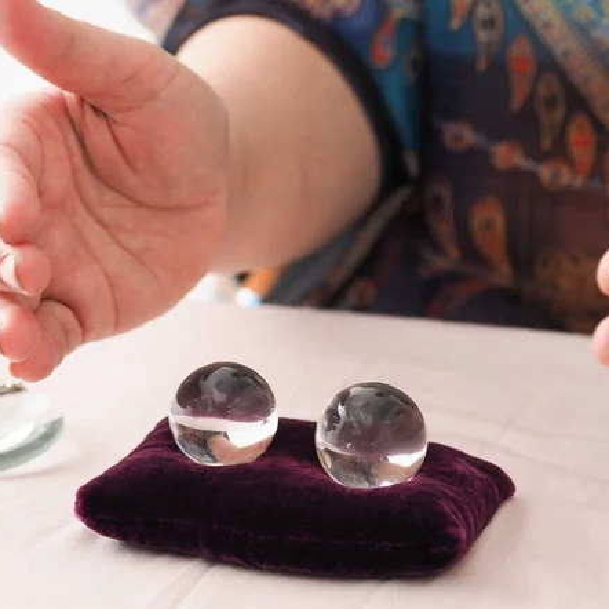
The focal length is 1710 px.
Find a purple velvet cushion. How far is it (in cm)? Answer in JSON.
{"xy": [295, 510], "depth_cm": 59.0}
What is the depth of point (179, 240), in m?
0.758
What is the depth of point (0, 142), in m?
0.678
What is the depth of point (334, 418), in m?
0.605
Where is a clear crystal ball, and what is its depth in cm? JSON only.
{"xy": [371, 437], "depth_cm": 59.6}
